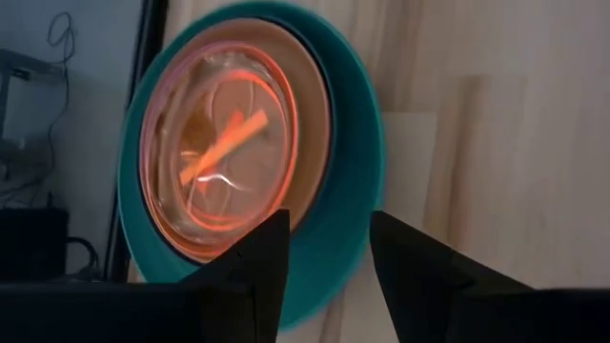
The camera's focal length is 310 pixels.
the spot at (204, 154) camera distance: 8.7 inches
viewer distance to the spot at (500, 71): 7.3 inches
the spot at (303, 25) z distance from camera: 7.6 inches
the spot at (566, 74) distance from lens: 6.7 inches
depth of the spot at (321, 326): 8.9 inches
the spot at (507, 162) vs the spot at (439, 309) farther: The spot at (507, 162)
